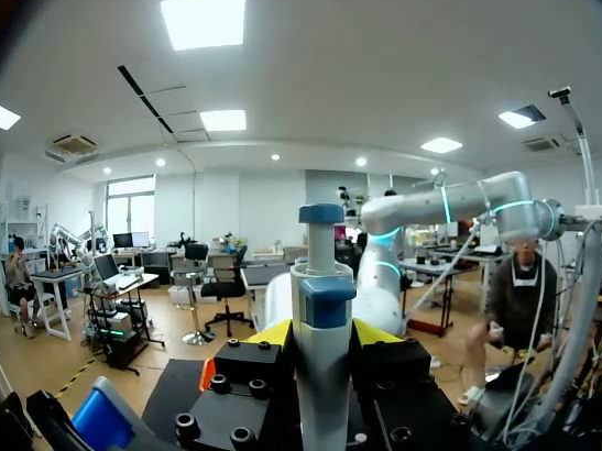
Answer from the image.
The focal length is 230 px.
Between the spot at <166, 239> and the spot at <463, 88>, what's closest to the camera?
The spot at <463, 88>
Could you tell me how far apart the spot at <166, 239> and the spot at <362, 83> really are, in centimeters? Roughly is fine.
497 cm
Depth of the spot at <384, 43> from the viewer, in centimeters? Roughly is fine.
140 cm
Give me the depth of the spot at <167, 94>. Answer in centimeters. Roughly is fine.
195 cm
